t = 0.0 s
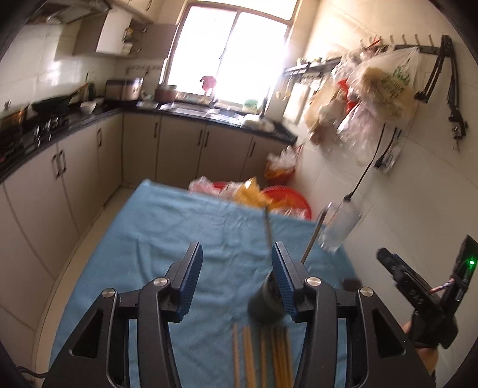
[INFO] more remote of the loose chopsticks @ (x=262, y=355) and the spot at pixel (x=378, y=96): the spot at pixel (x=378, y=96)
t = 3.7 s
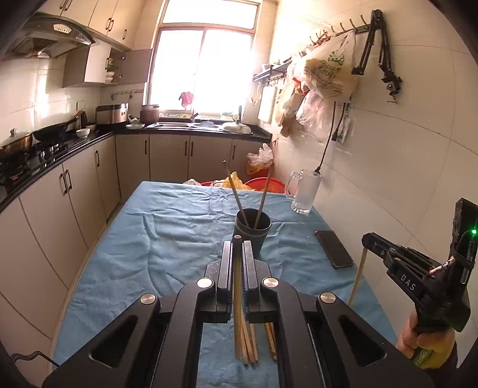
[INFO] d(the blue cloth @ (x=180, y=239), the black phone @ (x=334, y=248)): 45.1 centimeters
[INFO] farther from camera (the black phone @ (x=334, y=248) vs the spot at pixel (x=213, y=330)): the black phone @ (x=334, y=248)
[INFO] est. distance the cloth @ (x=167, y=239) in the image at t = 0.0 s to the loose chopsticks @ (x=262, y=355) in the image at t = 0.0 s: 32.4 centimeters
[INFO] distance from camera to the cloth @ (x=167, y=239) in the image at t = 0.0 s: 40.2 centimeters
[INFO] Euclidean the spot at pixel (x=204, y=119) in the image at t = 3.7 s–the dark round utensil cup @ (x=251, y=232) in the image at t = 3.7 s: 177.3 centimeters
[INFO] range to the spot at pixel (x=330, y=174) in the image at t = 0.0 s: 89.5 centimeters
